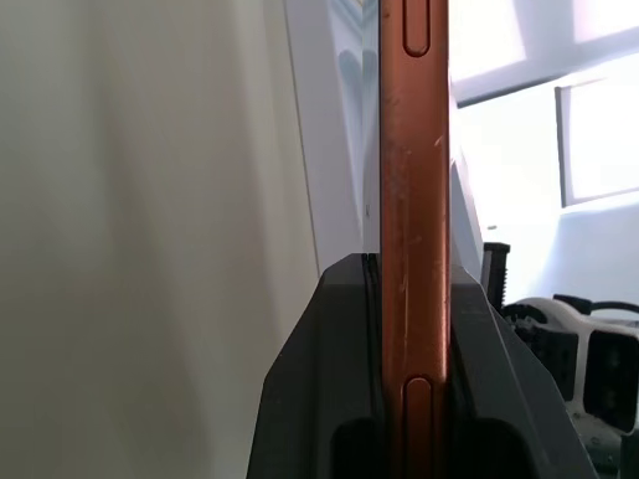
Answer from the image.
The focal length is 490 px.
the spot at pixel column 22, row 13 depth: 0.10 m
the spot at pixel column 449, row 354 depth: 0.06 m
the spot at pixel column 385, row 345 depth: 0.06 m
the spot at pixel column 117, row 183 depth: 0.11 m
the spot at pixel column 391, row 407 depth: 0.06 m
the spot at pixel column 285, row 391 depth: 0.06 m
